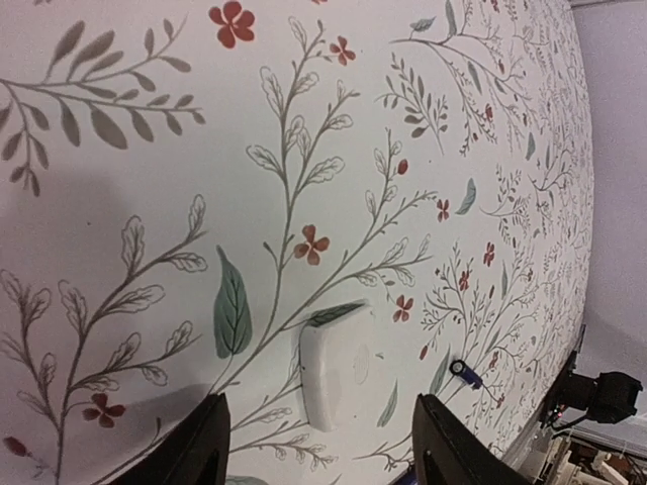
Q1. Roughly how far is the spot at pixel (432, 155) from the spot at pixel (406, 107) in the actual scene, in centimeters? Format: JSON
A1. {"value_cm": 2.8}

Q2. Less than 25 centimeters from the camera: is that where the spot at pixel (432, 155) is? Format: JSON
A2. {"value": true}

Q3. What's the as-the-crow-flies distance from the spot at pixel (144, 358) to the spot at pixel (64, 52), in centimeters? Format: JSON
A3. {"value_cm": 8.8}

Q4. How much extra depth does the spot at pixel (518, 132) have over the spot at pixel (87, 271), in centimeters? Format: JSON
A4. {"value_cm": 15.7}

